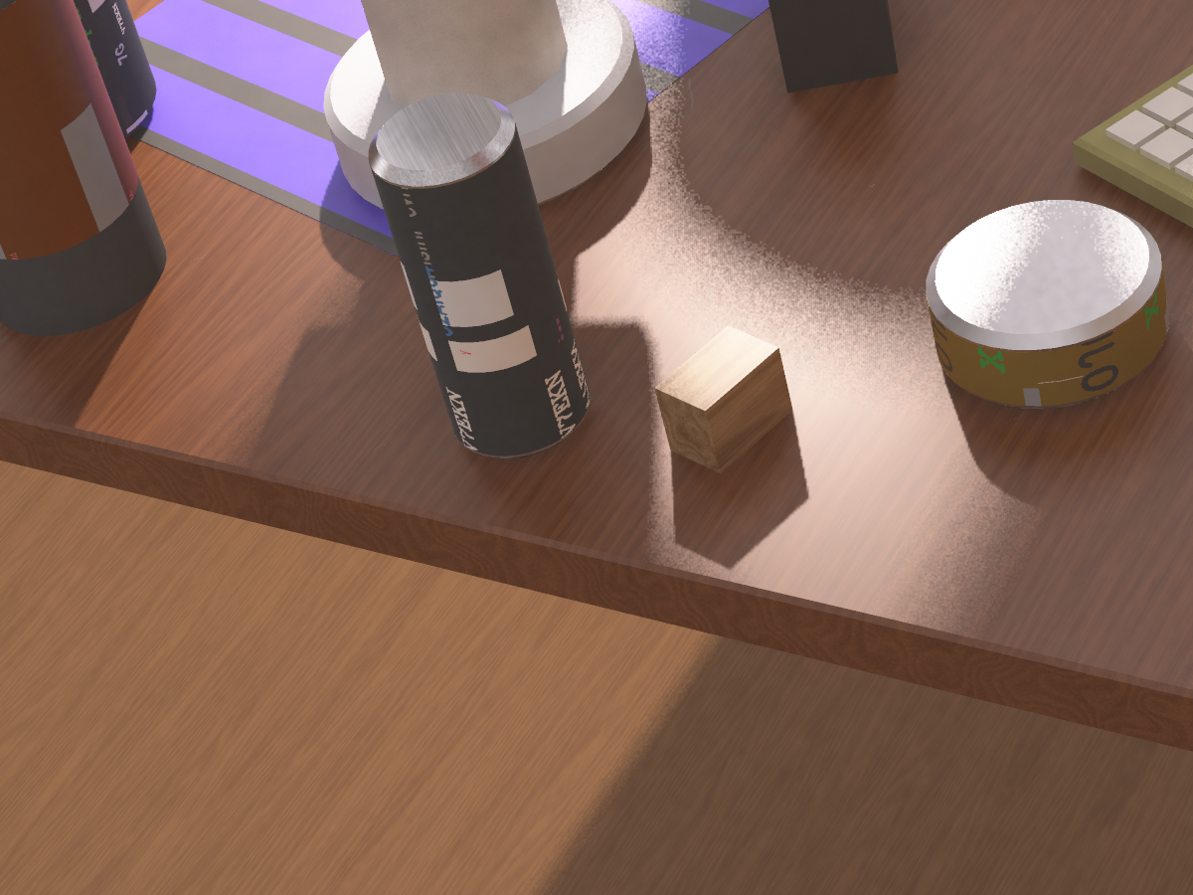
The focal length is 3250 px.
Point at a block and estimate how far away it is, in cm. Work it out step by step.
Position in the image: (724, 399)
Edge pixels: (669, 445), (779, 352)
Size in pixels = sqrt((779 - 669)^2 + (445 - 352)^2) = 144 px
True size: about 5.3 cm
Depth = focal length * true size / size in pixels = 3250 * 5.3 / 144 = 119.6 cm
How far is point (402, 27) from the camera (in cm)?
129.5
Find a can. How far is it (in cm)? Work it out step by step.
Position in the image: (480, 273)
Edge pixels: (428, 97), (539, 452)
Size in pixels = sqrt((539 - 428)^2 + (452 - 97)^2) = 372 px
True size: about 13.9 cm
Depth = focal length * true size / size in pixels = 3250 * 13.9 / 372 = 121.4 cm
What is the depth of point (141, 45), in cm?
142.7
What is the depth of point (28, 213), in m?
1.28
